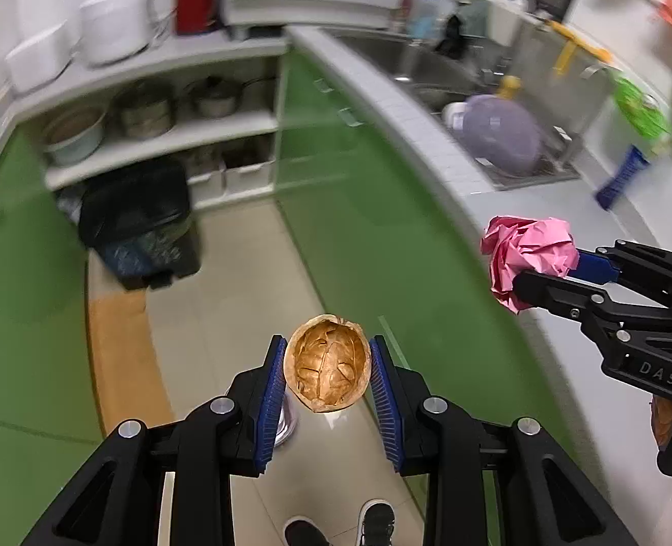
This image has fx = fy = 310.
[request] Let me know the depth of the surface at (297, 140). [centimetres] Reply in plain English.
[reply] The surface at (297, 140) has a depth from the camera of 93.8 centimetres.
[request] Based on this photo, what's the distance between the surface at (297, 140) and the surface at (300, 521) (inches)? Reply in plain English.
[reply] The surface at (297, 140) and the surface at (300, 521) sit about 48.1 inches from each other.
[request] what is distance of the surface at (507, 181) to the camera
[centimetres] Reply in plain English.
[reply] The camera is separated from the surface at (507, 181) by 44.3 centimetres.
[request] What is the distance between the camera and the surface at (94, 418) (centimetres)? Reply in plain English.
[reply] The surface at (94, 418) lies at roughly 73.6 centimetres from the camera.
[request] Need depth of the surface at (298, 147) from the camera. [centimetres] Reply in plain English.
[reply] The range from the camera to the surface at (298, 147) is 93.5 centimetres.
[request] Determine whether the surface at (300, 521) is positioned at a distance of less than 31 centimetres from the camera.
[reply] No
